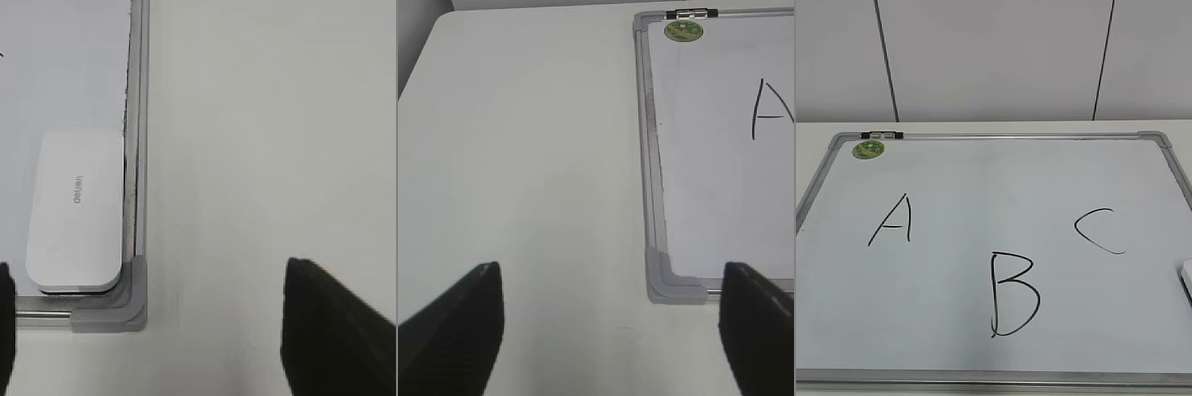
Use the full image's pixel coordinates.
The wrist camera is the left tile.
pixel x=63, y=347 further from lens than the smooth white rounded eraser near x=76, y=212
No.

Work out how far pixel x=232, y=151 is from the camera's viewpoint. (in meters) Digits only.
0.440

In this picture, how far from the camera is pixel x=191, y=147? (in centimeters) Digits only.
43.8

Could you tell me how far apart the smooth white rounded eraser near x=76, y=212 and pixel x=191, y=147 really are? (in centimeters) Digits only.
11.1

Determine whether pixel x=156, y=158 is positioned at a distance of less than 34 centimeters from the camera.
No.

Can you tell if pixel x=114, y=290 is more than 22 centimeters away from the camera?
Yes.

